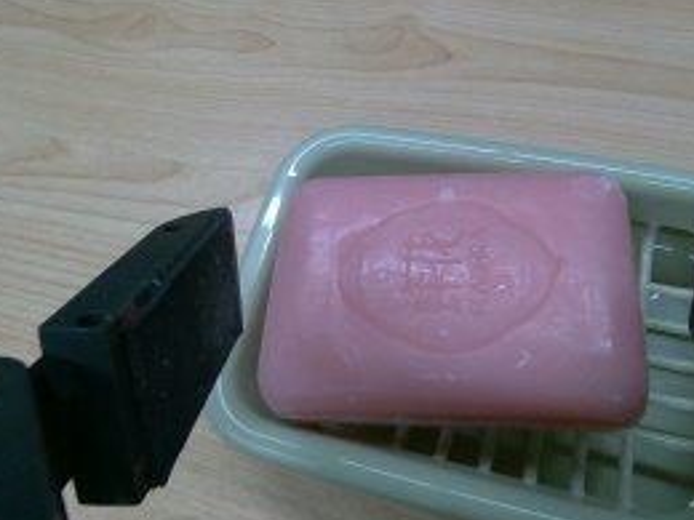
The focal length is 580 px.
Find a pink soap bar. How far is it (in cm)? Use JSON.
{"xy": [452, 316], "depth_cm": 11.5}
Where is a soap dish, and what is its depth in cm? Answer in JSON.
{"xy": [684, 476], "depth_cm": 11.8}
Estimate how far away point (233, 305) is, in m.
0.092
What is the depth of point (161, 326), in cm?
7.1
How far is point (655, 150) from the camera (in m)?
0.177
